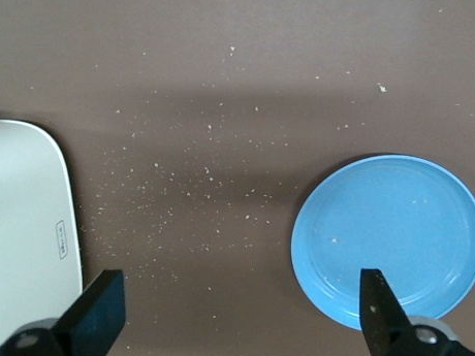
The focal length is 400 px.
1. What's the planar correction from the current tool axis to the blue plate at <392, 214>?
14.0 cm right, 5.2 cm down.
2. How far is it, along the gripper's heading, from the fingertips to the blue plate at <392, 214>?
Approximately 25.2 cm.
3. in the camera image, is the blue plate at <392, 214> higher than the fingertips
Yes.
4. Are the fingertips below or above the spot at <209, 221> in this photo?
Below.
